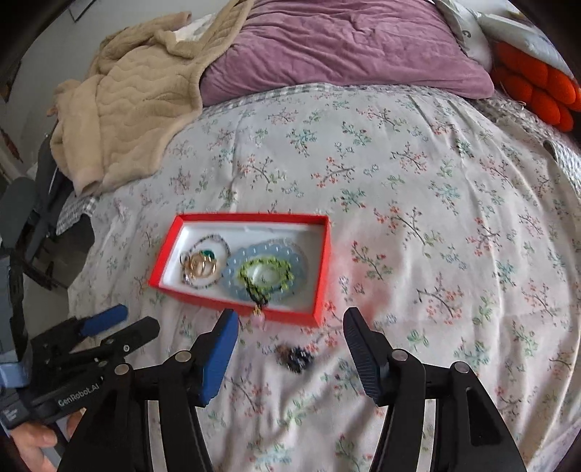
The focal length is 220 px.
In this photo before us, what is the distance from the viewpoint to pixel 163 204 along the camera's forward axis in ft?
1.17

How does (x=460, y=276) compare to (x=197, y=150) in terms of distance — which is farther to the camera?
(x=197, y=150)

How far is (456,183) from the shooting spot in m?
0.23

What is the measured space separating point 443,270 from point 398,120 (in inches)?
9.59

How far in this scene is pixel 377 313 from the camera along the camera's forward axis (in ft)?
0.64

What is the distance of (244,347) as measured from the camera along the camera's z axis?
0.21 meters

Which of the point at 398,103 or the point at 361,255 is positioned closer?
the point at 361,255

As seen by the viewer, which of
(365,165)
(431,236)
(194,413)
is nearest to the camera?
(194,413)

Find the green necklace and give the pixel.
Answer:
(265, 276)

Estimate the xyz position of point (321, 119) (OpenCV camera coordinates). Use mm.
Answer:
(48, -216, 307)

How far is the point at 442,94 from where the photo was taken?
314 mm

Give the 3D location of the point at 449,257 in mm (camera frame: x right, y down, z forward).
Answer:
(172, 3, 200)

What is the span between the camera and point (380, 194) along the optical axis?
0.25 metres

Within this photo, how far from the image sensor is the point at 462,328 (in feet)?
0.53

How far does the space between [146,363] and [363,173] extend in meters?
0.38

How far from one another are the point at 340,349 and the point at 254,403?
100mm

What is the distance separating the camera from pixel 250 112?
0.36m

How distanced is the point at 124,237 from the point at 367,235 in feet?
1.49
